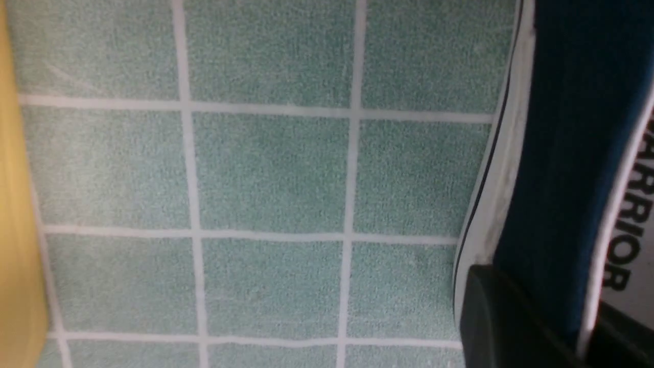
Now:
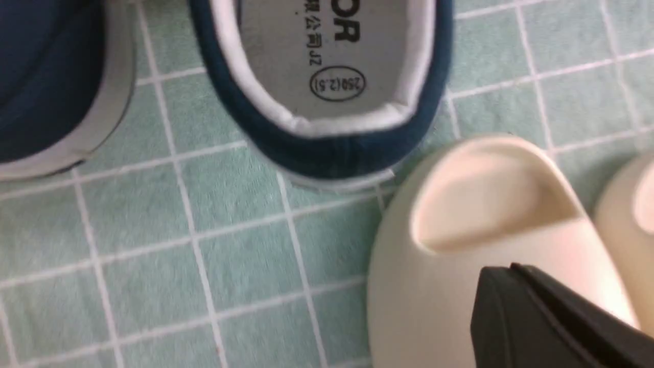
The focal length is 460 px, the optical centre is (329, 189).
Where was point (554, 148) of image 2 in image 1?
out of view
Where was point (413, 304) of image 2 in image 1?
out of view
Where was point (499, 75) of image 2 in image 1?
out of view
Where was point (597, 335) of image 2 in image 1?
on the gripper
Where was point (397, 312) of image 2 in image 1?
out of view
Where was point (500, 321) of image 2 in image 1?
on the gripper
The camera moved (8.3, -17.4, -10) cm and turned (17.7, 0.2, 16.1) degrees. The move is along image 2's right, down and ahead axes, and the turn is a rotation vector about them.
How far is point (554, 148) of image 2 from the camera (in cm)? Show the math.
In image 1: out of view, so can't triangulate
Depth ≈ 24.7 cm
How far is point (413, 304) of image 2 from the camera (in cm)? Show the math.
In image 1: out of view, so can't triangulate
Depth ≈ 20.0 cm
